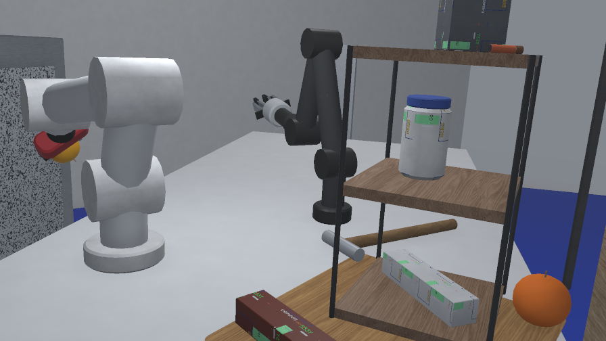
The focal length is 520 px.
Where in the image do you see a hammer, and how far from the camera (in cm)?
[388,237], 107.6 cm

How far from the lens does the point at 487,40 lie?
2.222ft

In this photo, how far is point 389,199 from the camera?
0.71 meters

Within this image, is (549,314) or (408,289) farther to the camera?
(408,289)

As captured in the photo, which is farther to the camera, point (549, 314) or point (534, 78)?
point (534, 78)

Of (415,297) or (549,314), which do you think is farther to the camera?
(415,297)

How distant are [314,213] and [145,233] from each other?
40.9 cm

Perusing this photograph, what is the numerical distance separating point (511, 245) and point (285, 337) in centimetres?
43.2

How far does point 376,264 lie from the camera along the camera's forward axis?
942 mm

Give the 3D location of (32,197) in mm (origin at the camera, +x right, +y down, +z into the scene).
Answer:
(-1241, 123, 2391)

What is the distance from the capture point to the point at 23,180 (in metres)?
2.32

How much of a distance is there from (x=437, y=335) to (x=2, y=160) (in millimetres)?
2081

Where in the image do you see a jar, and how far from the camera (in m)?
(425, 137), 0.760 m

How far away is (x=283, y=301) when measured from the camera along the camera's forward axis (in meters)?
0.82

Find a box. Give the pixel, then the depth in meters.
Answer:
(431, 287), 0.777 meters

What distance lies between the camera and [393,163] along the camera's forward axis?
88.5cm

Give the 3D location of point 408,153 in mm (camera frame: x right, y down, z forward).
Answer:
(157, -26, 779)

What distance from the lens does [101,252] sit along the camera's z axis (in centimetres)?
88.8

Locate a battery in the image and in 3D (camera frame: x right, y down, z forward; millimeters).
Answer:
(506, 49), at (258, -154, 661)

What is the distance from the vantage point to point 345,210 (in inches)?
46.64

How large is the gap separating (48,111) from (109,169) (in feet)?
0.84
